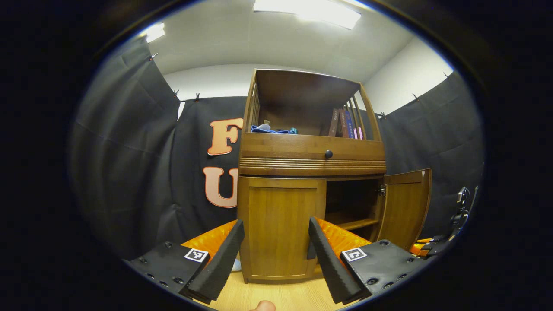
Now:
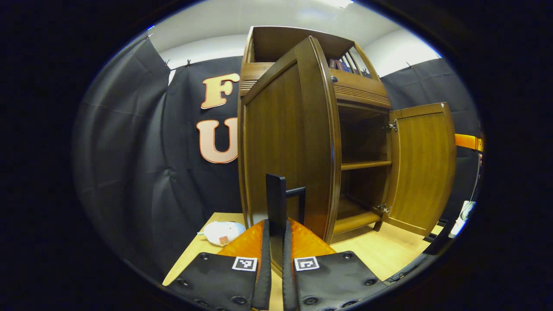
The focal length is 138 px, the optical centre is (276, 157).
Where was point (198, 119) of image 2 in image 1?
[205, 163]
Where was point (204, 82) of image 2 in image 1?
[212, 124]
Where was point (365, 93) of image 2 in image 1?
[360, 162]
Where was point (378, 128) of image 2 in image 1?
[371, 189]
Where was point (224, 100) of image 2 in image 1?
[229, 148]
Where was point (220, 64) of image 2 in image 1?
[228, 104]
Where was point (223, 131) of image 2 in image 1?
[227, 179]
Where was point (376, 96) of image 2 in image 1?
[372, 163]
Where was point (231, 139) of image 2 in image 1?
[234, 188]
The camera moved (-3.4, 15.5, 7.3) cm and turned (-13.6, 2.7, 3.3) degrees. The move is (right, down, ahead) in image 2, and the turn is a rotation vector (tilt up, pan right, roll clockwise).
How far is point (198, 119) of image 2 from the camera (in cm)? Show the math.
In image 1: (205, 163)
Lens distortion: too large to triangulate
Estimated depth ≈ 79.2 cm
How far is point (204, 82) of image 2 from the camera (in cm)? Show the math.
In image 1: (212, 124)
Lens distortion: too large to triangulate
Estimated depth ≈ 77.8 cm
